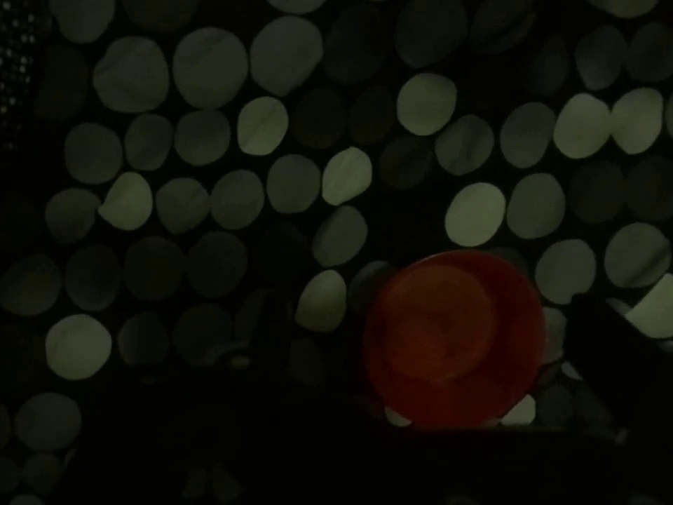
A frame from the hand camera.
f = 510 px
What is the depth value of the red bowl at (451, 337), in metres?
About 0.372 meters

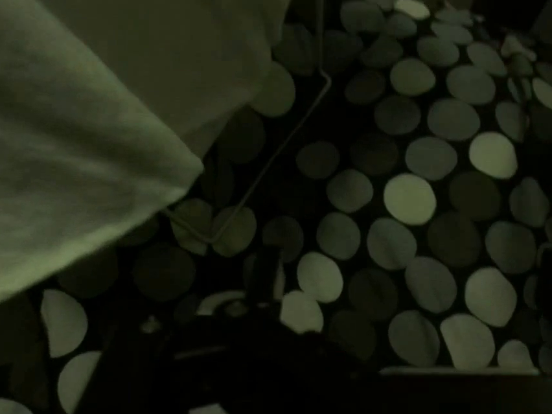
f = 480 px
What is the depth value of pixel (249, 230), in metres?
About 0.432 meters

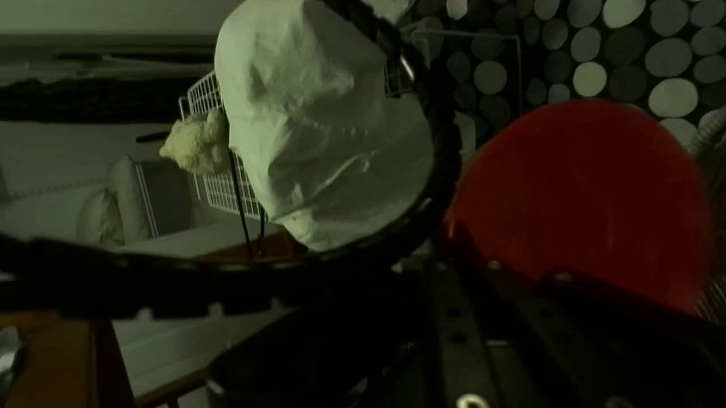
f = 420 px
What is the depth value of pixel (662, 294), in metres?
About 0.184 meters

